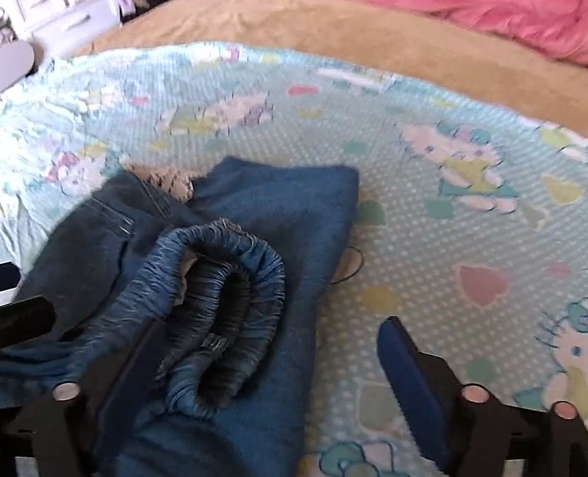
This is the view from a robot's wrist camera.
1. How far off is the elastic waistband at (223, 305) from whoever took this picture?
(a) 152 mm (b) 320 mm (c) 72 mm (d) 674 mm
a
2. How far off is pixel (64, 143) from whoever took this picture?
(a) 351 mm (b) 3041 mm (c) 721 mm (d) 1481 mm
a
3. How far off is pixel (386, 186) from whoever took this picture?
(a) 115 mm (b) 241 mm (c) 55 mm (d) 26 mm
b
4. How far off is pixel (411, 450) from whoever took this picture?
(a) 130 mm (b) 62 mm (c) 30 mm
a
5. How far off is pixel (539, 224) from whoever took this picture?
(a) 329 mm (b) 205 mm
b
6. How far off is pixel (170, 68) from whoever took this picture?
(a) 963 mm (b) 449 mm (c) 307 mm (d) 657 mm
b
